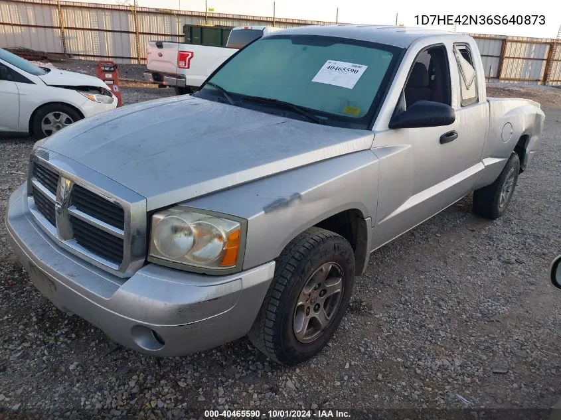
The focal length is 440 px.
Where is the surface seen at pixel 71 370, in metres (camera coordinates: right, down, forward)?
(-1.16, 0.89, 2.45)

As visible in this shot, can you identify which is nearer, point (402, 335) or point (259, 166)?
point (259, 166)

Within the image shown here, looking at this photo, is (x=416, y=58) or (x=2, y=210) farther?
(x=2, y=210)

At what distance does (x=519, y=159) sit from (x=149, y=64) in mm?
9895

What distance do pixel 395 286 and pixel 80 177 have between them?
250 centimetres

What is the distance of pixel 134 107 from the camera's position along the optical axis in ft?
10.2

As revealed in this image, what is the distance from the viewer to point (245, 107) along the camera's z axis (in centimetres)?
310

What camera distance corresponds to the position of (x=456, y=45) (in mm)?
3773

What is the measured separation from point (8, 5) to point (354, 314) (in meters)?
21.5

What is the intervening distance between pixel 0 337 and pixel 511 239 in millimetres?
4493

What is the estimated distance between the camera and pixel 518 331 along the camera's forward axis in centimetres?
308

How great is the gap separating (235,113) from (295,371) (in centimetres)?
167

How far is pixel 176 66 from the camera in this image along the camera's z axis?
11.3 m

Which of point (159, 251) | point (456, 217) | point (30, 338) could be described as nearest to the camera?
point (159, 251)

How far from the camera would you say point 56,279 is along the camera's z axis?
85.0 inches

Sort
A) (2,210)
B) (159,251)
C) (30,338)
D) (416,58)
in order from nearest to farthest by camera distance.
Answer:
(159,251) → (30,338) → (416,58) → (2,210)

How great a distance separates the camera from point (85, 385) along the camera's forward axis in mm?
2357

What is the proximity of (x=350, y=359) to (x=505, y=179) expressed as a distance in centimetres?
312

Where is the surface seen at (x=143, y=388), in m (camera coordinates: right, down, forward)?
(-0.74, 0.96, 2.37)

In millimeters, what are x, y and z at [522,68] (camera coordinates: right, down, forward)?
(12780, -7493, 23375)

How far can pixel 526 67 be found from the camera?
23375 mm

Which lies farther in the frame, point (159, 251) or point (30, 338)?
point (30, 338)

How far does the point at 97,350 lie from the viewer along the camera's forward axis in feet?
8.53
